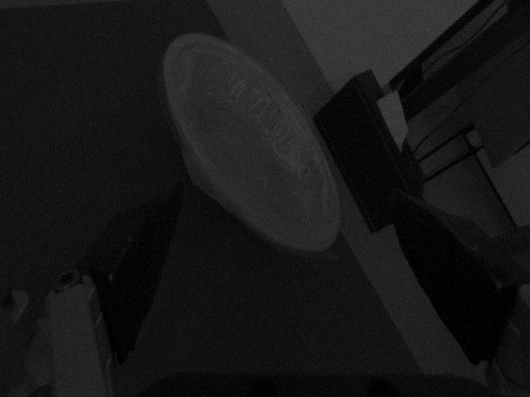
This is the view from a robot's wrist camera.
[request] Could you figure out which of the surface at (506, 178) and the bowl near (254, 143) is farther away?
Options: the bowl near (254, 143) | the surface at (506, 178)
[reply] the surface at (506, 178)
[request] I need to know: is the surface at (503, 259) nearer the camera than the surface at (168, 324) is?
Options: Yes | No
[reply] Yes
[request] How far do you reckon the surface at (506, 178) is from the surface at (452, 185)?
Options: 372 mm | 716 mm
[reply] 372 mm
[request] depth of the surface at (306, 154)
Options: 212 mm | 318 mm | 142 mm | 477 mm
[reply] 318 mm
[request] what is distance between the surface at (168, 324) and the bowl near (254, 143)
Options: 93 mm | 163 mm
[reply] 163 mm
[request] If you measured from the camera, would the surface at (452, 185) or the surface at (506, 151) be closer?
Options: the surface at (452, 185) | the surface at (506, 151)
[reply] the surface at (506, 151)
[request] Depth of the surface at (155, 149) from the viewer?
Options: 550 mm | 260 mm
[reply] 260 mm
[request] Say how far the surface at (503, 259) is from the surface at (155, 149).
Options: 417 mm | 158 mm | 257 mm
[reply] 257 mm
